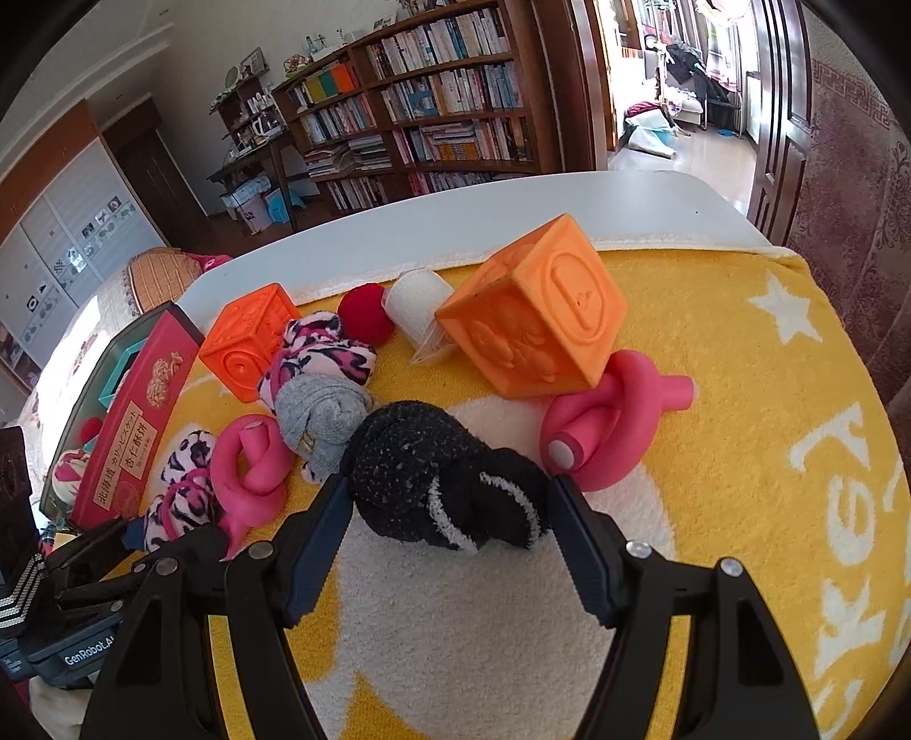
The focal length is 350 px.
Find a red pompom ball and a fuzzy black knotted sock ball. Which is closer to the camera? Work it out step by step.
Red pompom ball: pixel (365, 322), depth ≈ 19.0 cm
Fuzzy black knotted sock ball: pixel (422, 479), depth ≈ 10.4 cm
Compare the depths: 10.4 < 19.0
Closer: fuzzy black knotted sock ball
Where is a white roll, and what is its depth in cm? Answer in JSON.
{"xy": [413, 299], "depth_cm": 17.2}
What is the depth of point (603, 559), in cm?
7.1
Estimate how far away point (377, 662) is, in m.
0.103
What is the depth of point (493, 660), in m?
0.096
